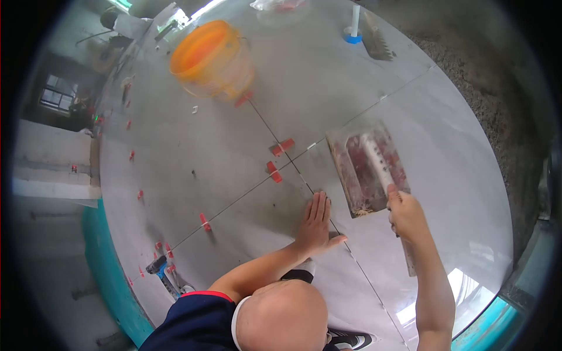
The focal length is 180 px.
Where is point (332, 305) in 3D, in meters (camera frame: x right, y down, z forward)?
(0.151, 0.424, 0.489)

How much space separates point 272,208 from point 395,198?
1.192 feet

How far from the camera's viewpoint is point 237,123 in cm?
60.0

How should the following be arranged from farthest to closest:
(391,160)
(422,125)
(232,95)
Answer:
(232,95) > (422,125) > (391,160)

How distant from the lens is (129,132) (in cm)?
79.4

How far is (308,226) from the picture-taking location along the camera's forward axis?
489mm

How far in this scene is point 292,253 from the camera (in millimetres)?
414

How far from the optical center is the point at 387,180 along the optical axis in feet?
1.088

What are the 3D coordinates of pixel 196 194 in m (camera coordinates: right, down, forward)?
(-0.350, 0.053, 0.628)

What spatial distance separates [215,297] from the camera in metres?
0.200

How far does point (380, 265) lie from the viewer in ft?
1.498

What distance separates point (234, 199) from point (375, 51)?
0.753 metres

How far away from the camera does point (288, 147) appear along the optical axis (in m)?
0.552

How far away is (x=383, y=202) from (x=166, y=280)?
2.691 feet

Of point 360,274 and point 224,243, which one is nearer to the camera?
point 360,274

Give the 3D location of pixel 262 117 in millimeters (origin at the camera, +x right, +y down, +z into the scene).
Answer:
(-85, -211, 578)

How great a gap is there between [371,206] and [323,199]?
16.3 cm

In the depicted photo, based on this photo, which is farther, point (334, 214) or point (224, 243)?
point (224, 243)

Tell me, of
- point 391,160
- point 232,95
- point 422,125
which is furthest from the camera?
point 232,95

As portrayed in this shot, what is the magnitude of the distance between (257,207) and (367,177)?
1.132 ft

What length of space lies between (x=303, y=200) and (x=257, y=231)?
0.178 metres

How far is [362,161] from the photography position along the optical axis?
37.3cm

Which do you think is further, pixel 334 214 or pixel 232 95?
pixel 232 95
